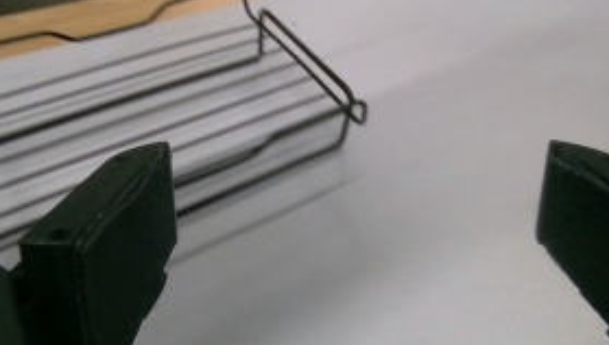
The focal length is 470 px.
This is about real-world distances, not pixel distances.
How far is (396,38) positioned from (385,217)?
0.187m

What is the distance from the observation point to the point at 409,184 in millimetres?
288

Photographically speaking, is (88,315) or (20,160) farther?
(20,160)

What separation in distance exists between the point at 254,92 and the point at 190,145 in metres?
0.064

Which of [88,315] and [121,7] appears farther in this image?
[121,7]

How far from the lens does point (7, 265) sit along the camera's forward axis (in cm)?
23.2

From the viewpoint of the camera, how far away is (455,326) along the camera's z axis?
23.2 centimetres

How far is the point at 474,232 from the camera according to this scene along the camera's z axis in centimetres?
26.9

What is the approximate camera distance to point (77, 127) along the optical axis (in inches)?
11.73

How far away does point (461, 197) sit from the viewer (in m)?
0.285

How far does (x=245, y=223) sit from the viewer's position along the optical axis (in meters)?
0.262

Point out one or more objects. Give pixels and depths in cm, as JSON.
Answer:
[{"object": "rack", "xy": [160, 108], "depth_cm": 31.5}]

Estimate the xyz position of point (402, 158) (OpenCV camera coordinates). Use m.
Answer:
(0.063, -0.010, 0.303)

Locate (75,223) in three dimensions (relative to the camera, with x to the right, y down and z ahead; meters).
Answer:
(-0.033, 0.007, 0.068)

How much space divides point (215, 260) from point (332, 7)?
0.883 ft

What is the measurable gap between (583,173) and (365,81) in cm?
27.9

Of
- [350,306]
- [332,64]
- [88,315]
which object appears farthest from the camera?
[332,64]

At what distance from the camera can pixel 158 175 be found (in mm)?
87
